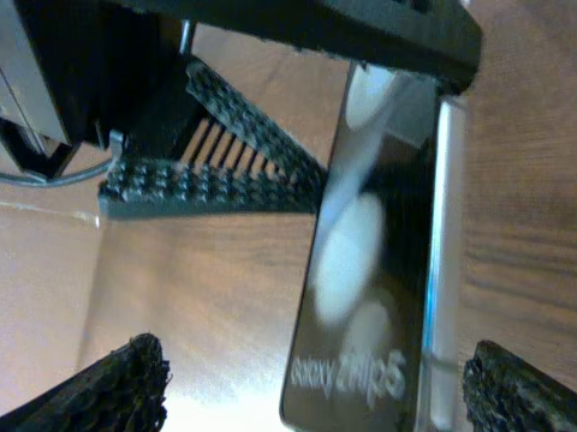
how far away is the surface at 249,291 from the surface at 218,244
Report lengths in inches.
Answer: Looks like 3.1 in.
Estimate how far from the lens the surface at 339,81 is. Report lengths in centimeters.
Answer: I'd estimate 26.9 cm.
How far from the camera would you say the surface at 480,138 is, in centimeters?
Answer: Maybe 17.3 cm.
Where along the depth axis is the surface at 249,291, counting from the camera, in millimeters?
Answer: Around 317 mm.
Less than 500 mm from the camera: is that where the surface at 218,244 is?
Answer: Yes
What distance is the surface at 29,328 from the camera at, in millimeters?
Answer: Somewhere near 787 mm.
